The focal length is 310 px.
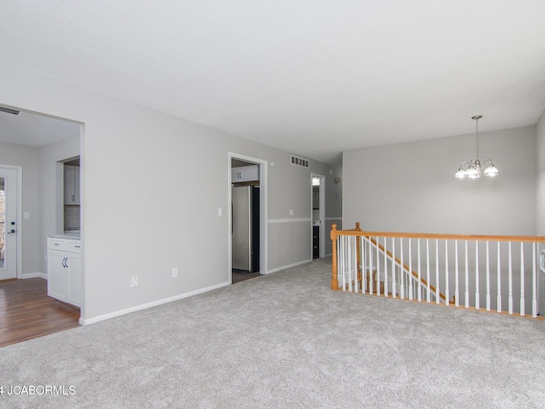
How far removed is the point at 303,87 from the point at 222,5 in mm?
1403

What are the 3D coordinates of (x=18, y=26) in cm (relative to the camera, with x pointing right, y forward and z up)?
(-173, 210, 121)

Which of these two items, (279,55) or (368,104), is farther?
(368,104)

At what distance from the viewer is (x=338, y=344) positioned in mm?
2579

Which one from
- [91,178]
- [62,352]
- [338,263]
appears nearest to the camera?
[62,352]

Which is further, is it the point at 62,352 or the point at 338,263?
the point at 338,263

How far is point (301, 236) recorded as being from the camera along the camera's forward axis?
669 cm

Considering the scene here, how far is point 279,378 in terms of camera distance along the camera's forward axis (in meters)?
2.05

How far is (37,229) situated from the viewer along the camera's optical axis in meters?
5.64

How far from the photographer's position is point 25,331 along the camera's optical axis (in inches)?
117

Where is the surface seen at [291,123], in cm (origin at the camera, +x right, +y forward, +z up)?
(28, 437, 117)

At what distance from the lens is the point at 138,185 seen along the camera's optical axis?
11.8ft

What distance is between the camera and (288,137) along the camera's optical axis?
17.0 feet

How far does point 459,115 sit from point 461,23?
234 cm

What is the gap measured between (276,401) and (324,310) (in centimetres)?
177

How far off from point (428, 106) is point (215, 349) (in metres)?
3.59

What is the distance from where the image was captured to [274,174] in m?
5.86

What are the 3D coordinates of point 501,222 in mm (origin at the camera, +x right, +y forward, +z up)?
(3655, 4840, -290)

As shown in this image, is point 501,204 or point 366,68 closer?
point 366,68

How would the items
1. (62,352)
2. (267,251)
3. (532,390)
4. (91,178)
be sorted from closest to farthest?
(532,390) → (62,352) → (91,178) → (267,251)

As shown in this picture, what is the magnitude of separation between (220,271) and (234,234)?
4.23ft

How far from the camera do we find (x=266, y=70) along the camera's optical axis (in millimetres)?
2756

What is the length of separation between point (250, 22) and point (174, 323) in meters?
2.78
